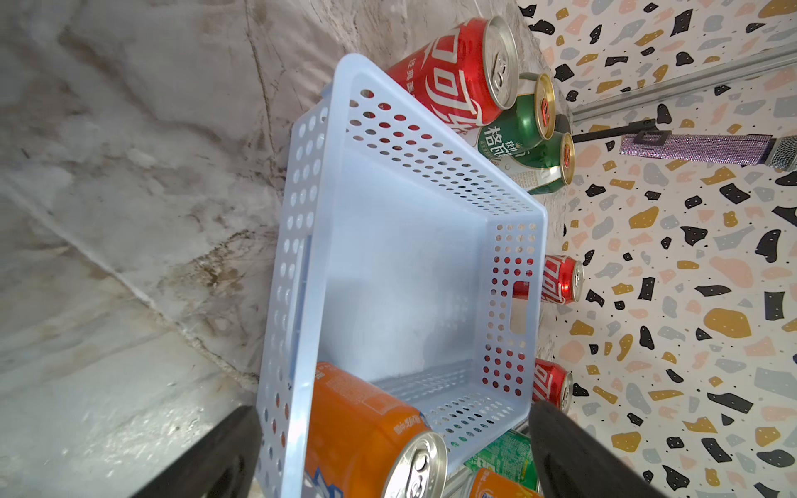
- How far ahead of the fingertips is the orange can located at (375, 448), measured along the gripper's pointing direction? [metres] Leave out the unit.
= 0.023
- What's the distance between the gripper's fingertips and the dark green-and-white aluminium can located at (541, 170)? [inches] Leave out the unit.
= 11.8
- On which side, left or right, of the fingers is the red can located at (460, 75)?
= right
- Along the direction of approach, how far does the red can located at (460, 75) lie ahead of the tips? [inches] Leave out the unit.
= 6.0
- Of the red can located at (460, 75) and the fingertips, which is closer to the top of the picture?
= the red can located at (460, 75)
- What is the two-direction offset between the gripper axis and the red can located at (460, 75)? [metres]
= 0.044 to the right; 0.106 up
